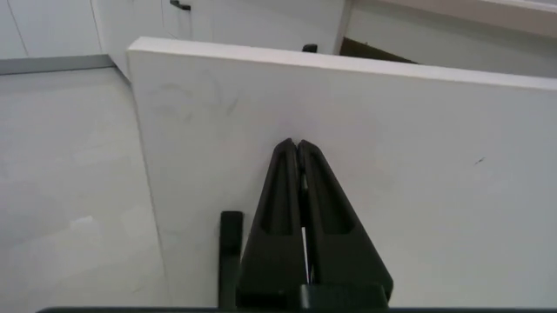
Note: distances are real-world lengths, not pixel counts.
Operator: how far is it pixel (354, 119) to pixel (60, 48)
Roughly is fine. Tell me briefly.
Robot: approx 2109 millimetres
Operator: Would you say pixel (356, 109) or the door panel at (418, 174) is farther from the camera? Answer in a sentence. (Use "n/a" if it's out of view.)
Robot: I'd go with the door panel at (418, 174).
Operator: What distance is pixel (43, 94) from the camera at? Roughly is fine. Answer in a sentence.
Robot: Pixel (43, 94) sits about 1544 millimetres away.
